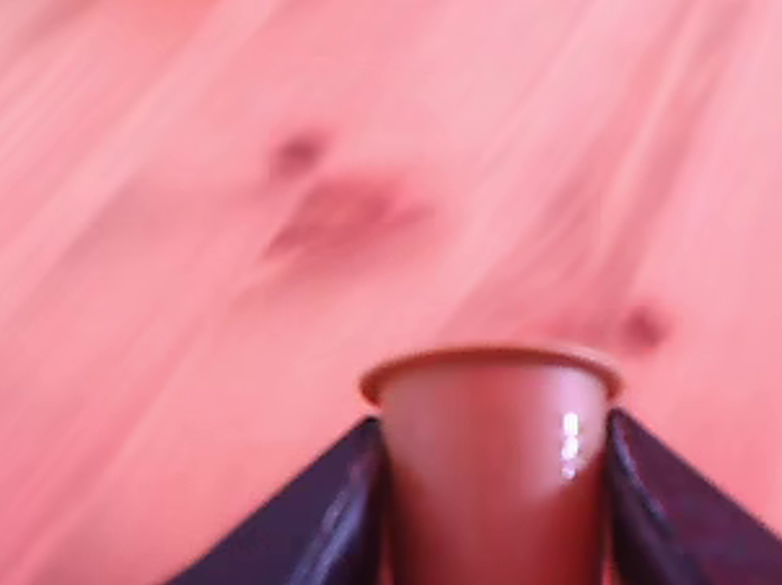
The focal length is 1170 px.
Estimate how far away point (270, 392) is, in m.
0.279
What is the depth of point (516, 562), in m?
0.109
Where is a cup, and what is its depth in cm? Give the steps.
Position in the image: (495, 428)
Edges: (392, 506), (602, 506)
Span in the image = 602 - 392 = 210 px
True span ≈ 2.1 cm
Depth = focal length × true span / span in the image = 1170 × 2.1 / 210 = 11.7 cm
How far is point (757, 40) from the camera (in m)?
0.377
